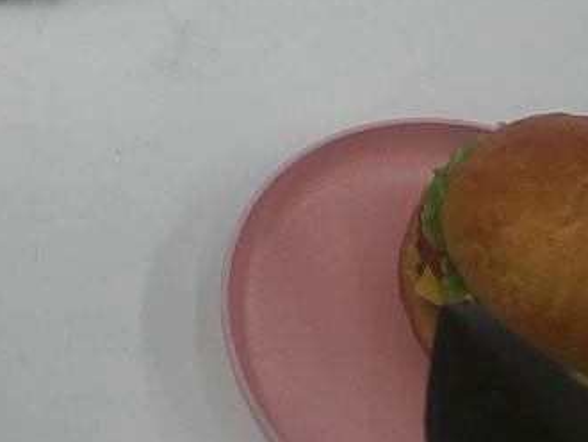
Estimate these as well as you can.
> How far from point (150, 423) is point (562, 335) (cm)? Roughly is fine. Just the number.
16
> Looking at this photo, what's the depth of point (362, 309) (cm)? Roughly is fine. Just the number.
41
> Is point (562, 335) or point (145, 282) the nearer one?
point (562, 335)
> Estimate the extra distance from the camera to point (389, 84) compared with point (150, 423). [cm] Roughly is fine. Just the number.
13
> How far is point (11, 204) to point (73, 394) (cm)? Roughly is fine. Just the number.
11
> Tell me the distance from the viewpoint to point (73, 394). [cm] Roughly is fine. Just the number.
38
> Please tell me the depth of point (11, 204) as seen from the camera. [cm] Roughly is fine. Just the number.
43
